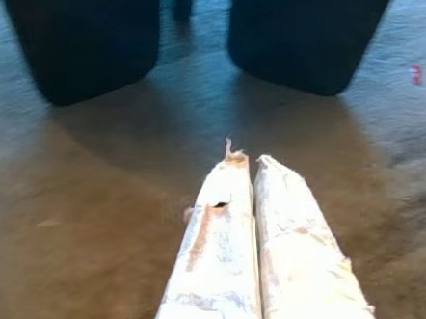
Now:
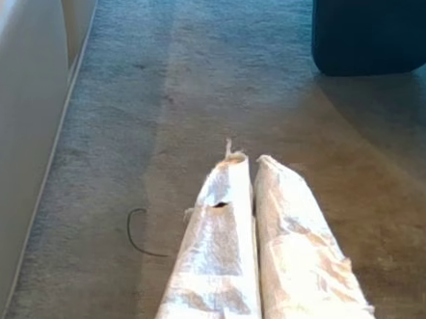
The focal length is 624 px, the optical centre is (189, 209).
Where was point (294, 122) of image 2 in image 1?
[38, 171]
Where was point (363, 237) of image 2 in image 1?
[139, 278]
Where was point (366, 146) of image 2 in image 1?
[119, 175]
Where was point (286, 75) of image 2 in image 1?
[16, 119]
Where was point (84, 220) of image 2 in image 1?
out of view
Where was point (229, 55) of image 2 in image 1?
out of view
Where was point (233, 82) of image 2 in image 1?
out of view
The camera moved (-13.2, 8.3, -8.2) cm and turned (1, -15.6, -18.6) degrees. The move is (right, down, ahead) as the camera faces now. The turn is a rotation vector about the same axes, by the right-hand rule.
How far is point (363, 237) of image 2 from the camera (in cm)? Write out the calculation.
In image 1: (139, 278)
Lens distortion: small
Without the rotation = (139, 278) rotated by (-1, 15.6, 18.6) degrees = (286, 298)
Shift in x = 286 - 363 = -77 px
Pixels from centre = 286 - 189 = 97 px
Depth = (focal length × move right - pixels from centre × move ahead) / shift = (624 × (-13.2) - 97 × (-8.2)) / (-77) = (-8236.8 - (-795.4)) / (-77) = -7441.4 / (-77) = 96.6 cm
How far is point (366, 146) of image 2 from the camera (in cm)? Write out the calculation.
In image 1: (119, 175)
Lens distortion: small
Without the rotation = (119, 175) rotated by (-1, 15.6, 18.6) degrees = (300, 192)
Shift in x = 300 - 366 = -66 px
Pixels from centre = 300 - 189 = 111 px
Depth = (focal length × move right - pixels from centre × move ahead) / shift = (624 × (-13.2) - 111 × (-8.2)) / (-66) = (-8236.8 - (-910.2)) / (-66) = -7326.6 / (-66) = 111.0 cm
